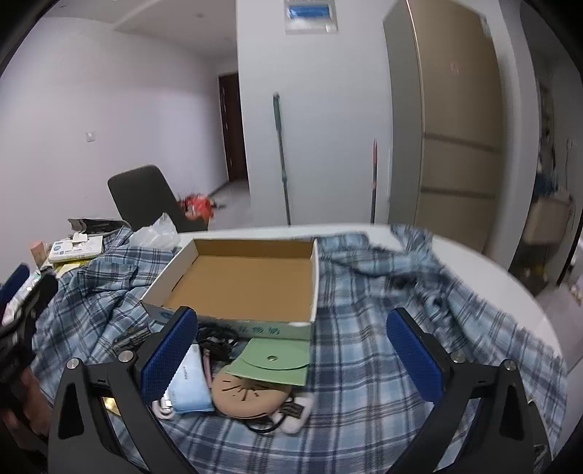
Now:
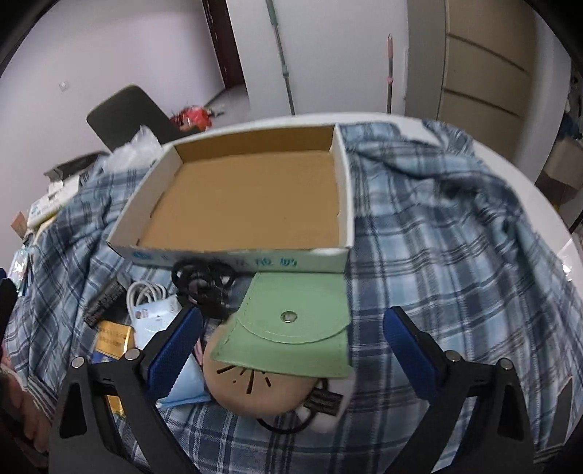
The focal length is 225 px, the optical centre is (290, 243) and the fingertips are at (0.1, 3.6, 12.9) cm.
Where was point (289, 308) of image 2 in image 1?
[273, 354]
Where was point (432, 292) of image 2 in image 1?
[373, 352]
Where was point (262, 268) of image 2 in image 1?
[256, 334]
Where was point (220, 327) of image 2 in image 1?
[226, 366]
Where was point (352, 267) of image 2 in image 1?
[317, 338]
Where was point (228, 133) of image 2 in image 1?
[236, 239]
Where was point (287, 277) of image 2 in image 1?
[273, 340]
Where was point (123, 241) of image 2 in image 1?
[152, 302]
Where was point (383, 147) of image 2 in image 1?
[349, 256]
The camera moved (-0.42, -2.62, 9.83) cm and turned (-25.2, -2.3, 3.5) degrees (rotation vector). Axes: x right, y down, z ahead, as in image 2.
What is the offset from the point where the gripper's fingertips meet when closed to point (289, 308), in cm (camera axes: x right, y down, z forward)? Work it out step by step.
Match in image 1: (273, 354)
Lens distortion: too large to triangulate
Depth ≈ 13.6 cm
Right of the camera ≈ 0.0 cm
Down from the camera ≈ 4.1 cm
Offset = (right, down, depth) - fingertips = (0.0, 4.1, 13.6) - (0.1, 3.6, 12.9) = (-0.1, 0.5, 0.7) cm
Would the fingertips close on that exact spot? maybe
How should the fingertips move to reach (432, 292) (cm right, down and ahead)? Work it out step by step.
Match in image 1: (373, 352)
Lens distortion: too large to triangulate
Depth ≈ 14.8 cm
Right of the camera ≈ 11.2 cm
Down from the camera ≈ 3.9 cm
Offset = (right, down, depth) - fingertips = (11.2, 3.9, 14.8) - (0.1, 3.6, 12.9) = (11.1, 0.3, 1.9) cm
Would the fingertips close on that exact spot? no
